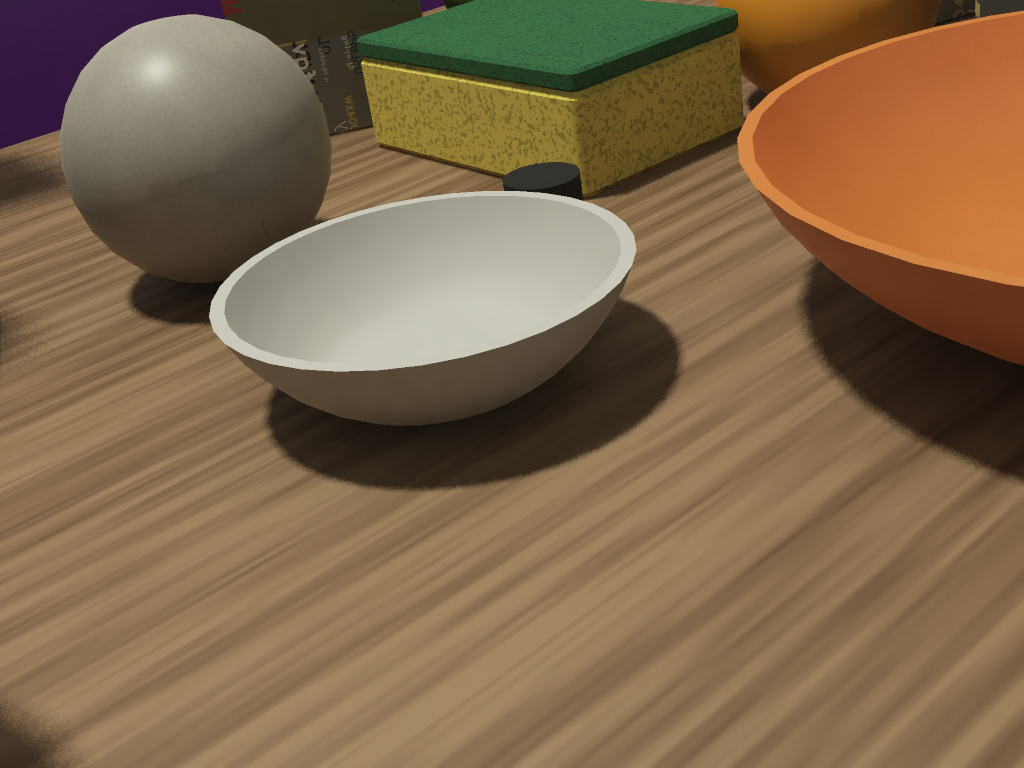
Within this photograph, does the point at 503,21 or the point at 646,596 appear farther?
the point at 503,21

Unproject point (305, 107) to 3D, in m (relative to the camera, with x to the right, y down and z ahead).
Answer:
(-0.050, -0.067, 0.308)

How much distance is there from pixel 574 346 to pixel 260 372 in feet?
0.192

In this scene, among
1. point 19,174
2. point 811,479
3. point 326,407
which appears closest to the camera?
point 811,479

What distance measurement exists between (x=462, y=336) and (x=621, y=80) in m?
0.107

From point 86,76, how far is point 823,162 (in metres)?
0.173

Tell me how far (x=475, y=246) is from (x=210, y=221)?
0.064 metres

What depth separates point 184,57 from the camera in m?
0.293

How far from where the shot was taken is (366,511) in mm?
224

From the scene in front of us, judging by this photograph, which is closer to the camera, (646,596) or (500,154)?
(646,596)

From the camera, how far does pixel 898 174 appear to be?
0.290 meters

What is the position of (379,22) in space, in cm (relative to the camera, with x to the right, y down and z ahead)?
(-4.5, -12.2, 42.4)

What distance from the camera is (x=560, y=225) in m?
0.277

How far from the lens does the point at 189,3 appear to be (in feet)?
12.254

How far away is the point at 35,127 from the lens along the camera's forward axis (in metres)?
3.907

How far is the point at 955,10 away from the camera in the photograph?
45.4 centimetres

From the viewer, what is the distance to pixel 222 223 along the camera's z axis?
29.8 centimetres
